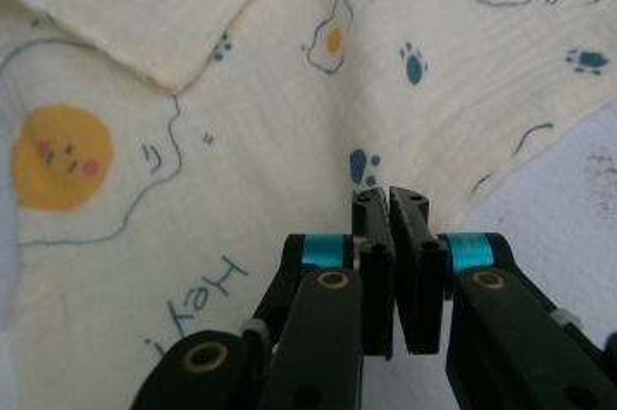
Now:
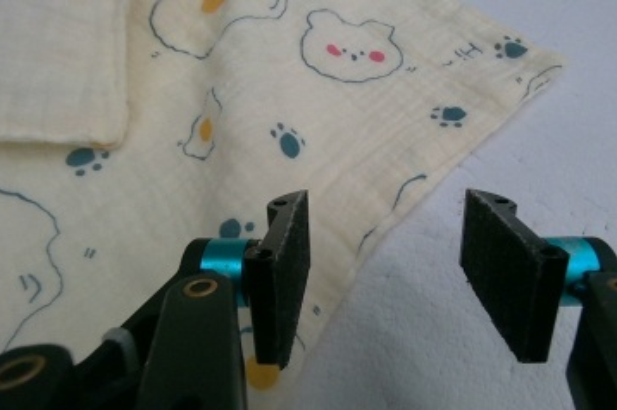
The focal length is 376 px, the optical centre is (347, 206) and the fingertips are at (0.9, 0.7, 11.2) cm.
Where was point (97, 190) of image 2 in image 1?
[217, 80]
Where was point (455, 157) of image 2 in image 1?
[587, 109]
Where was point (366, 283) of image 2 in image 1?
[476, 224]
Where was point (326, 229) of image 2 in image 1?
[438, 167]
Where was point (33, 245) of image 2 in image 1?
[156, 119]
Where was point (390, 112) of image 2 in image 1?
[521, 47]
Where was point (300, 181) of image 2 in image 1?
[420, 112]
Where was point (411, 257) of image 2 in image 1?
[528, 205]
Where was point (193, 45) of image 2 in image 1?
out of view
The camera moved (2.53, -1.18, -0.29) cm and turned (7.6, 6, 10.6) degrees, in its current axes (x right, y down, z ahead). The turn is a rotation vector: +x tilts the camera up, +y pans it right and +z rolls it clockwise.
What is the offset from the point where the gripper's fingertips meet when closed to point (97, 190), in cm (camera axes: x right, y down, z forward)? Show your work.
Same point in image 1: (217, 80)
Lens distortion: small
With the camera's turn undone = (217, 80) rotated by (-7.6, -6, -10.6) degrees = (159, 158)
Shift in x = 159 − 97 = 62 px
Pixels from centre = 159 − 347 = -188 px
Depth = (focal length × move right − pixels from centre × move ahead) / shift = (376 × 2.53 − (-188) × (-0.29)) / 62 = (951.28 − 54.52) / 62 = 896.76 / 62 = 14.5 cm
Right of the camera ≈ -9.8 cm
Down from the camera ≈ -0.6 cm
Offset = (right, down, depth) − fingertips = (-9.8, -0.6, 14.5) − (0.9, 0.7, 11.2) = (-10.7, -1.3, 3.3) cm
Between the fingers? no
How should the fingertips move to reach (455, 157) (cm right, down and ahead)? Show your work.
Same point in image 1: (587, 109)
Lens distortion: small
With the camera's turn undone = (587, 109) rotated by (-7.6, -6, -10.6) degrees = (514, 129)
Shift in x = 514 − 455 = 59 px
Pixels from centre = 514 − 347 = 167 px
Depth = (focal length × move right − pixels from centre × move ahead) / shift = (376 × 2.53 − 167 × (-0.29)) / 59 = (951.28 − (-48.43)) / 59 = 999.71 / 59 = 16.9 cm
Right of the camera = (x − centre x) × depth / focal length = (455 − 347) × 16.9 / 376 = 4.9 cm
Down from the camera = (y − centre y) × depth / focal length = (157 − 206) × 16.9 / 376 = -2.2 cm
Offset = (right, down, depth) − fingertips = (4.9, -2.2, 16.9) − (0.9, 0.7, 11.2) = (4.0, -2.9, 5.7) cm
Between the fingers? no
